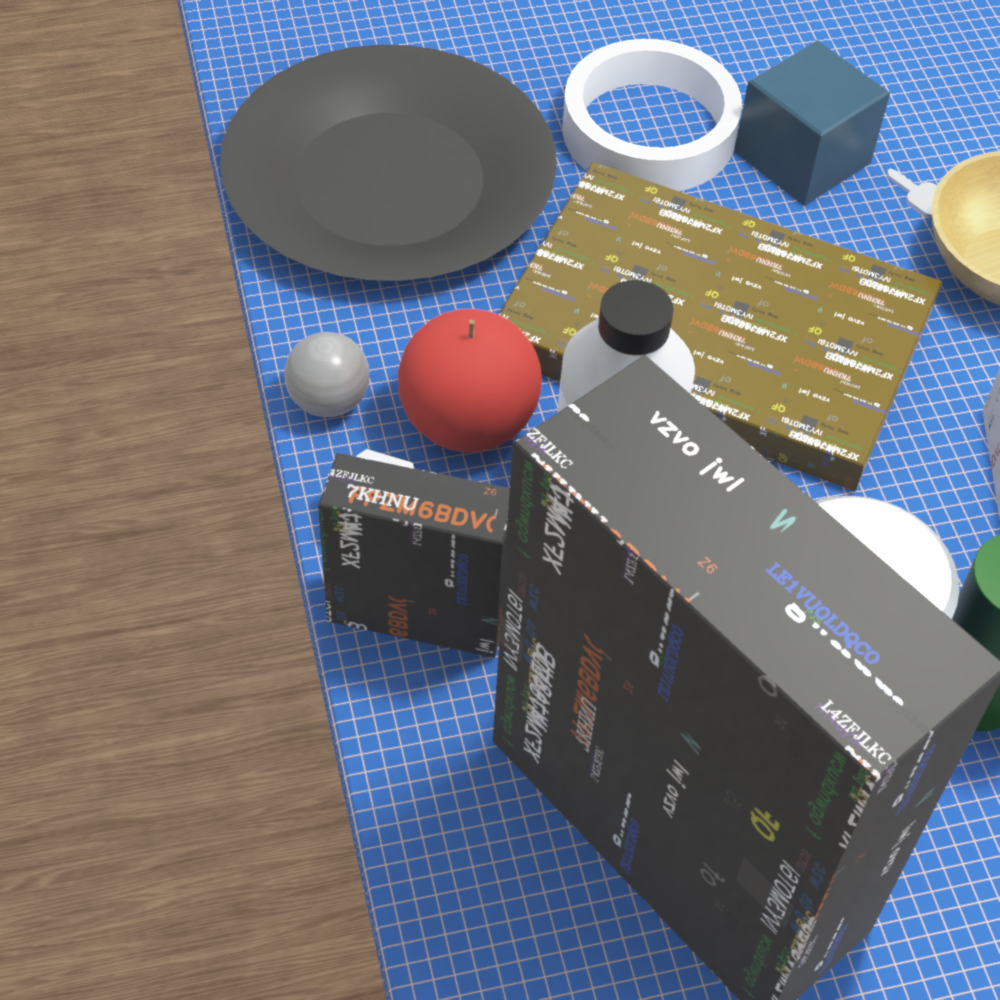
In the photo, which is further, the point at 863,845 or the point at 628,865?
the point at 628,865

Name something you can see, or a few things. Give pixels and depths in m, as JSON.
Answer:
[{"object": "key", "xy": [915, 193], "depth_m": 0.957}]

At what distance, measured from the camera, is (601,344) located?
75.2 cm

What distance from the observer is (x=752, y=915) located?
0.65m

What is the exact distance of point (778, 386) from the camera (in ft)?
2.80

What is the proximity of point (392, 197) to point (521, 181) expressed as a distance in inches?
2.65

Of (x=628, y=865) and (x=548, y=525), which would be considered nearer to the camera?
(x=548, y=525)

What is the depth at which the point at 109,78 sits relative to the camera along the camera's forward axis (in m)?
2.35

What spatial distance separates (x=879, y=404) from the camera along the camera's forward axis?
2.785 feet

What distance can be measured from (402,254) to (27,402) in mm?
1229

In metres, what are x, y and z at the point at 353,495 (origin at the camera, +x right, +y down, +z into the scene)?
(-0.059, -0.002, 0.724)

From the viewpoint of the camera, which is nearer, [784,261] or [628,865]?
[628,865]

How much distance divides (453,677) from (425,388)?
13.1 cm

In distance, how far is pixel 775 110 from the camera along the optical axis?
0.93 metres

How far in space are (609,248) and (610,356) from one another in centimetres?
16.5

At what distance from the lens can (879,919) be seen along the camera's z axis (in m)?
0.72

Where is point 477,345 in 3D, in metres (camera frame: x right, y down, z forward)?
(-0.010, -0.069, 0.809)

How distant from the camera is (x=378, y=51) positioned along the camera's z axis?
0.98 m
